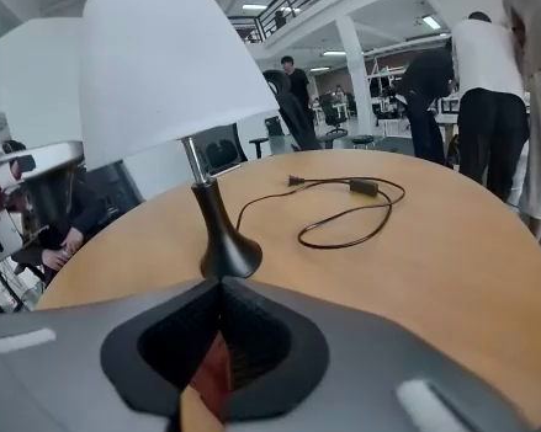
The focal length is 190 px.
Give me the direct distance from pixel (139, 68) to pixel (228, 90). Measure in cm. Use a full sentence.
Measured in 3D, the distance from pixel (139, 68) to pixel (228, 90) is 5.8 cm.
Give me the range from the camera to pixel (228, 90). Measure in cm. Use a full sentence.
The depth of pixel (228, 90) is 9.9 cm.
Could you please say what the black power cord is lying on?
On the wooden tabletop.
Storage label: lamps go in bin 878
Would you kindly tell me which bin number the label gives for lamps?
Bin 878.
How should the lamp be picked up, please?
Grip it gently by its dark stem rather than the shade, and keep the cord from snagging.
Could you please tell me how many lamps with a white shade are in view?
There is one lamp with a white shade.
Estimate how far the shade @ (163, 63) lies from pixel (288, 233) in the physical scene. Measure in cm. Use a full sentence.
The real-world distance between pixel (288, 233) and the shade @ (163, 63) is approximately 27.8 cm.
